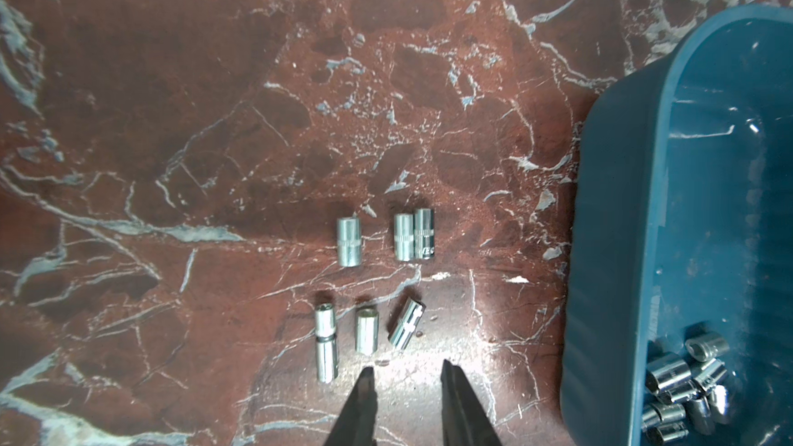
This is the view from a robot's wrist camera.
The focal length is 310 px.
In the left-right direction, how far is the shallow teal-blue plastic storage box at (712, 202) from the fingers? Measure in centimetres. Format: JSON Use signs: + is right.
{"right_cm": 20.4}
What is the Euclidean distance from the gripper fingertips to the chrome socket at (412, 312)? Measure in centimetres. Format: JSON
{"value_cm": 7.4}
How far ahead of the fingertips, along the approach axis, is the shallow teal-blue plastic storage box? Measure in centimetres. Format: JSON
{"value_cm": 12.2}
